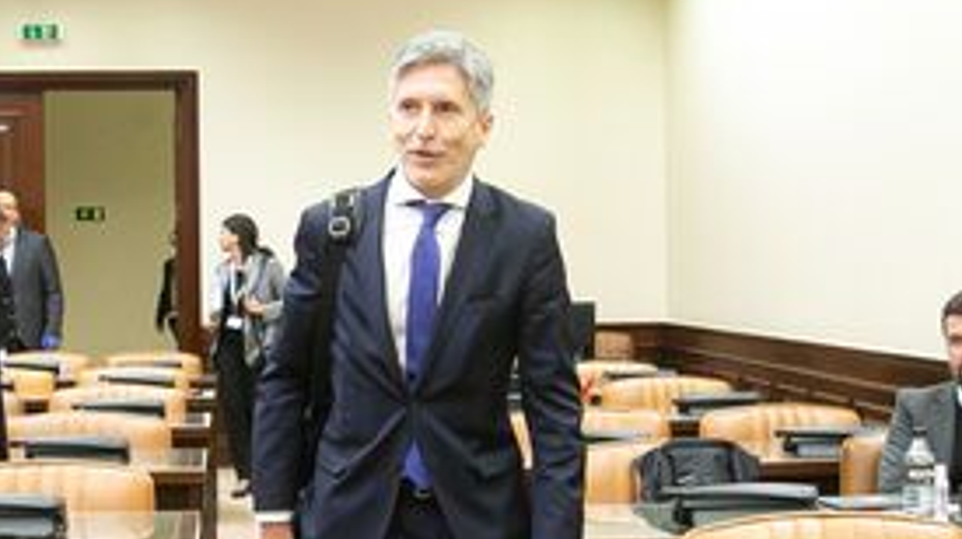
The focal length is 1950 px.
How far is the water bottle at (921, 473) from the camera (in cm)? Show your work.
Endpoints: (920, 431), (920, 515)
Physical size ≈ 19.9 cm
Size in pixels = 515 - 431 = 84 px
Distance from the camera = focal length * physical size / size in pixels = 1950 * 19.9 / 84 = 462.0 cm
